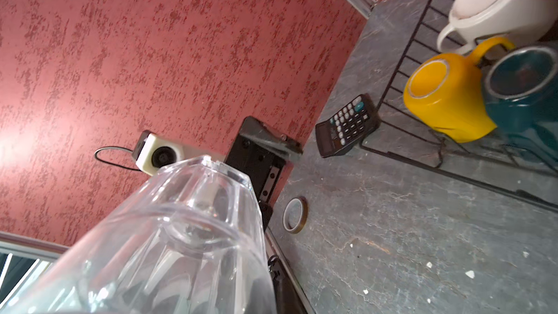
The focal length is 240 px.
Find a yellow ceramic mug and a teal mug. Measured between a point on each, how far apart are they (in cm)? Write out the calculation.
Yellow ceramic mug: at (444, 98), depth ≈ 28.6 cm
Teal mug: at (547, 85), depth ≈ 19.3 cm
Gap across the image ≈ 1.9 cm
Depth gap = 28.6 - 19.3 = 9.3 cm
Straight-line distance = sqrt(gap across the image^2 + depth gap^2) = sqrt(1.9^2 + 9.3^2) = 9.5 cm
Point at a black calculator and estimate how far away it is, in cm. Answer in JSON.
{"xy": [354, 121], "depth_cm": 56.6}
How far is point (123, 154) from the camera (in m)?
0.670
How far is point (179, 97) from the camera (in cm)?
67.3
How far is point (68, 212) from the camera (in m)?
0.668
